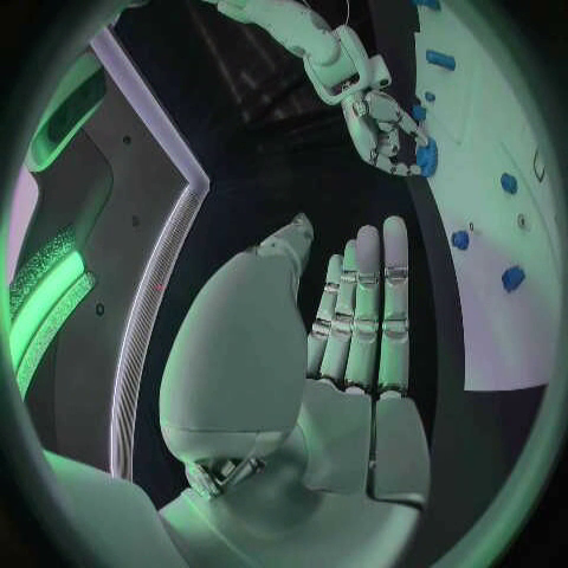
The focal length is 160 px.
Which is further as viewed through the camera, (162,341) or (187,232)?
(187,232)

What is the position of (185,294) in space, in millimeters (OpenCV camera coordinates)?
(-713, 46, 1008)

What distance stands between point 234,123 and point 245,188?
0.63 m

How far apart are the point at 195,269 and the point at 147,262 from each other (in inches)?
17.58

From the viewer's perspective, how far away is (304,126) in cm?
106.5

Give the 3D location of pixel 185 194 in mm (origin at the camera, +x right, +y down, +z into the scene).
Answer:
(-923, -671, 1213)

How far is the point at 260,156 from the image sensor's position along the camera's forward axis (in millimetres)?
1236

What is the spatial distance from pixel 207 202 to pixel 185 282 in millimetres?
672

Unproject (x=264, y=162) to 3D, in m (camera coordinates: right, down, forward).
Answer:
(-0.176, -0.813, 1.172)

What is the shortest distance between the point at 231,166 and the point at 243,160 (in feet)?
0.50

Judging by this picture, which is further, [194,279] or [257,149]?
[257,149]

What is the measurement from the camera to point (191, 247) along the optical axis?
118.1 centimetres

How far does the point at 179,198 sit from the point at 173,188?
3.58 inches

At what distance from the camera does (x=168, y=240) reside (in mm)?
1121

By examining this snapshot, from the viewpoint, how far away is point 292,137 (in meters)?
1.11

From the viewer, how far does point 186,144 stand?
3.494 feet

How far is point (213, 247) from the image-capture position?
103.9cm

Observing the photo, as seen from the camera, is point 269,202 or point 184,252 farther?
point 184,252

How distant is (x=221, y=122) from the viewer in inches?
45.40

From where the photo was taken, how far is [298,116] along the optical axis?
102.0cm

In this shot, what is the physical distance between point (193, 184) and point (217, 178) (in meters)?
0.28
